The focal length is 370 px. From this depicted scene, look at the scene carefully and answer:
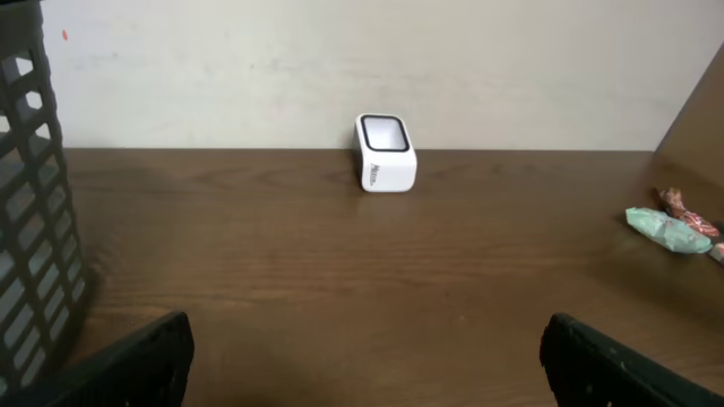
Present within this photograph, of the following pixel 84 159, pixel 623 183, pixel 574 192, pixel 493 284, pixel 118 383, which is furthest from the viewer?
pixel 623 183

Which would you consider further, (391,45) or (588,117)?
(588,117)

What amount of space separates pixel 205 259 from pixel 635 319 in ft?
1.717

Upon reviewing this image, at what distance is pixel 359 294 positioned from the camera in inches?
16.42

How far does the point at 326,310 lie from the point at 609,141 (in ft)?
2.709

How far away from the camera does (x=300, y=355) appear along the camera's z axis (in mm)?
345

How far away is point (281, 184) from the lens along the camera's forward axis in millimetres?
577

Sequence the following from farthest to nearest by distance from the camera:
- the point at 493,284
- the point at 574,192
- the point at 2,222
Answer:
the point at 574,192, the point at 493,284, the point at 2,222

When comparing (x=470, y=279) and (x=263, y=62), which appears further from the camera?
(x=263, y=62)

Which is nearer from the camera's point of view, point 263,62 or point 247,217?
point 247,217

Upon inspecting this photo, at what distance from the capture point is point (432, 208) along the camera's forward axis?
58.1 centimetres

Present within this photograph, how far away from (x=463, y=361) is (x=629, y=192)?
60.0cm

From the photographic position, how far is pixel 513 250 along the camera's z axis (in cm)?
52.3

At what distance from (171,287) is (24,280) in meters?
0.161

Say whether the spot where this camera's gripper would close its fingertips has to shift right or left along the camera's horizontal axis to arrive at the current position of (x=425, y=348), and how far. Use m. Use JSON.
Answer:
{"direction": "right", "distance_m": 0.064}

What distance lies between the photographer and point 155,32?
0.525 metres

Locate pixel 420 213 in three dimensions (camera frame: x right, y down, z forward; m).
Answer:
(0.086, 0.013, 0.567)

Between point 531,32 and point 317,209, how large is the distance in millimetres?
507

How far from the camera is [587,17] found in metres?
0.672

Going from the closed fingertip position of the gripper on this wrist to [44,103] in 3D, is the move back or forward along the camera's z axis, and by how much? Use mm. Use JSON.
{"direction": "forward", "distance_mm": 141}

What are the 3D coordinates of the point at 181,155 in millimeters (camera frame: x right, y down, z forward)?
(-302, -81, 605)

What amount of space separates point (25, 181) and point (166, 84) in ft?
1.305

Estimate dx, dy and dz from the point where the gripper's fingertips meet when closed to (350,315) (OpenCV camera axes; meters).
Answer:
(-0.014, 0.085, 0.295)

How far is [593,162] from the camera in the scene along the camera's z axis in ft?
2.737

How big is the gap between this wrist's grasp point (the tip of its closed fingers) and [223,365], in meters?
0.285

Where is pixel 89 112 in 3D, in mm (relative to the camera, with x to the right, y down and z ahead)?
(-425, -143, 563)

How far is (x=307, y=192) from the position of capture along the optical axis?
22.31 inches
